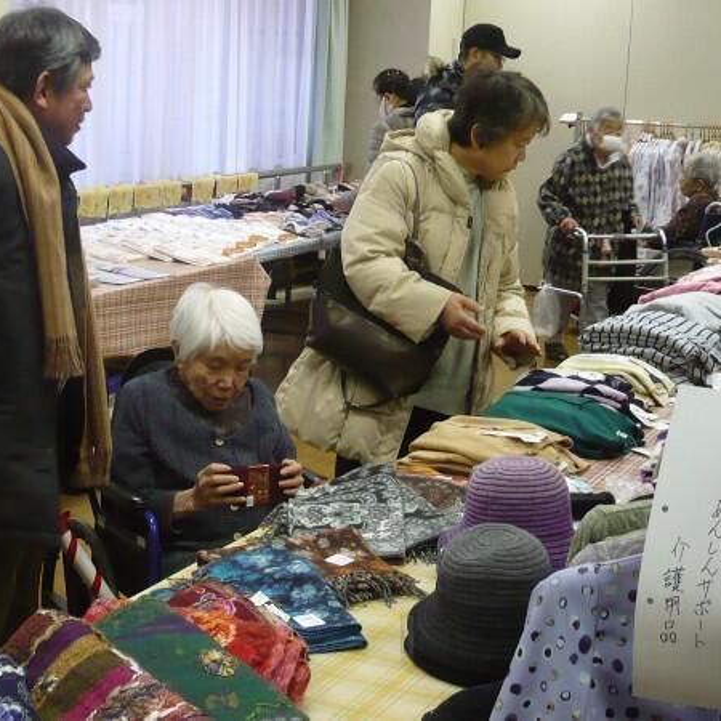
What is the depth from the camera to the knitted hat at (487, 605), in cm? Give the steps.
Edge pixels: (509, 524), (441, 680)
True size across the line of sight ≈ 22.9 cm
Size in the image = √((509 − 441)² + (680 − 524)²) = 170 px
Focal length ≈ 1400 px
Depth = focal length × true size / size in the image = 1400 × 22.9 / 170 = 188.6 cm
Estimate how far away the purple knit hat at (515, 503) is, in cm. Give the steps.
Edge pixels: (464, 495), (573, 520)
True size across the line of sight ≈ 17.3 cm
Size in the image = √((573 − 464)² + (520 − 495)²) = 112 px
Depth = focal length × true size / size in the image = 1400 × 17.3 / 112 = 216.2 cm
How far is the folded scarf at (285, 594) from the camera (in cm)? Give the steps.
Edge pixels: (225, 554), (365, 646)
True size across the line of sight ≈ 26.0 cm
Size in the image = √((365 − 225)² + (646 − 554)²) = 168 px
Depth = focal length × true size / size in the image = 1400 × 26.0 / 168 = 216.7 cm
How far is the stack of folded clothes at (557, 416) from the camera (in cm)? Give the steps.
Edge pixels: (505, 393), (633, 447)
True size across the line of sight ≈ 31.7 cm
Size in the image = √((633 − 505)² + (447 − 393)²) = 139 px
Depth = focal length × true size / size in the image = 1400 × 31.7 / 139 = 319.3 cm
